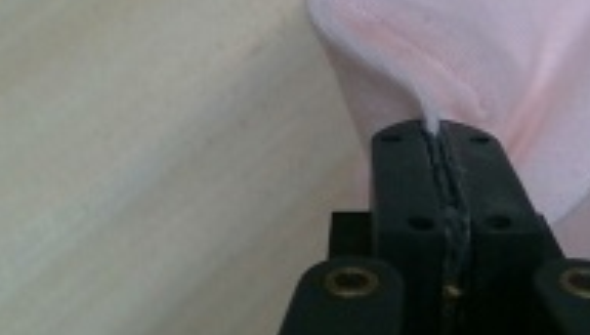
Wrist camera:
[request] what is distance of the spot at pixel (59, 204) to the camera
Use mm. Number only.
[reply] 170
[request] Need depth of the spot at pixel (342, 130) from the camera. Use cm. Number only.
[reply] 17.8
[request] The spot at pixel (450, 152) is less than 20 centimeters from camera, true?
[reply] yes
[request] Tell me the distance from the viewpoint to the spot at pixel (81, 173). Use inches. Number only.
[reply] 6.8
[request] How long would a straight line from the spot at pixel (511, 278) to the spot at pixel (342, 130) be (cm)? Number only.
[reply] 10.6
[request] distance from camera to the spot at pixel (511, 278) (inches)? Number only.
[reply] 3.0
